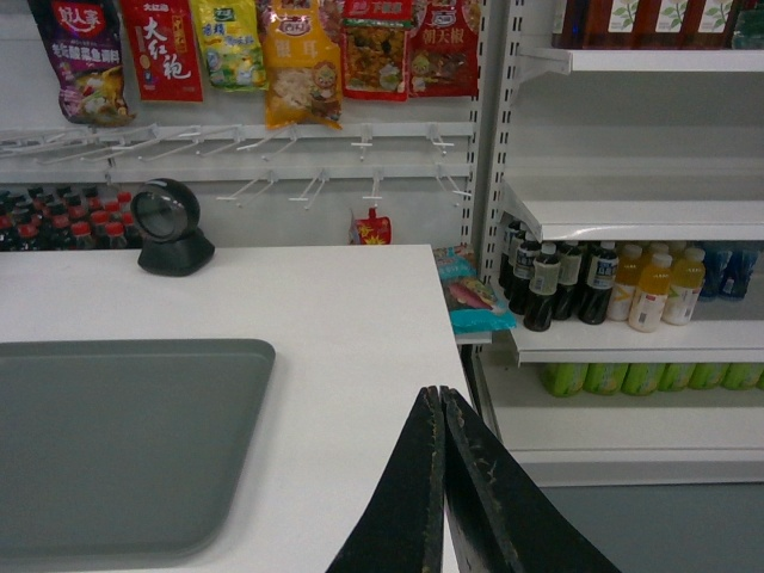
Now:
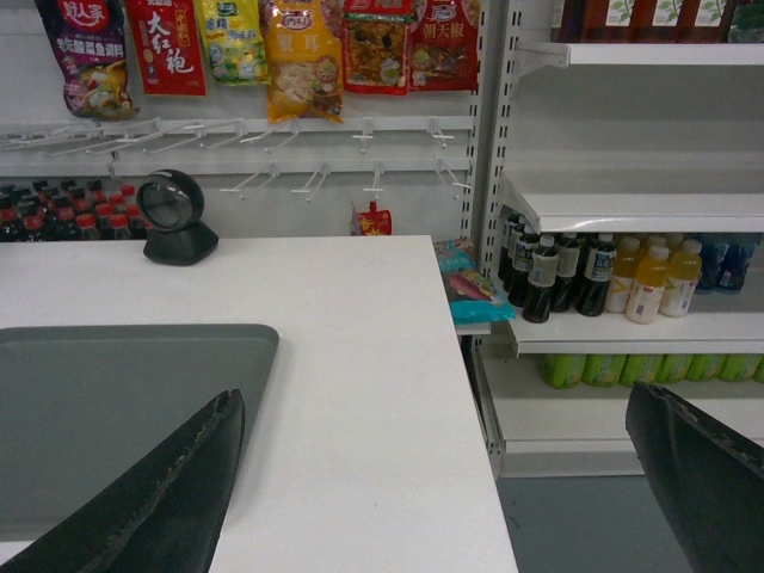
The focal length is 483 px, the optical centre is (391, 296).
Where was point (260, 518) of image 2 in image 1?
[255, 548]
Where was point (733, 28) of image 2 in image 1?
[736, 33]
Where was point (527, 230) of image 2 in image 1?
[528, 238]
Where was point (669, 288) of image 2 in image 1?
[672, 296]
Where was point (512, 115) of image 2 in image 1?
[513, 121]
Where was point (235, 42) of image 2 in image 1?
[233, 48]
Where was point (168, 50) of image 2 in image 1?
[165, 56]
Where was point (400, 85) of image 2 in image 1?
[399, 91]
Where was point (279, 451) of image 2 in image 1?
[276, 475]
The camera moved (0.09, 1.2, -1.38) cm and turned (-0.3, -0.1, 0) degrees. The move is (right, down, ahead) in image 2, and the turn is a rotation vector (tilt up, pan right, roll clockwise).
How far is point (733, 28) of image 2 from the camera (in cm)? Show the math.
In image 1: (736, 33)
Lens distortion: small
With the camera's turn undone = (736, 33) rotated by (0.3, 0.1, 0) degrees = (738, 29)
Disparity in x = 738 − 733 = 5 px, too small to triangulate
Depth ≈ 86.7 cm
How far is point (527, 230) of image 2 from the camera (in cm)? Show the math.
In image 1: (528, 238)
Lens distortion: small
With the camera's turn undone = (528, 238) rotated by (0.3, 0.1, 0) degrees = (529, 235)
Disparity in y = 235 − 230 = 5 px, too small to triangulate
Depth ≈ 110.8 cm
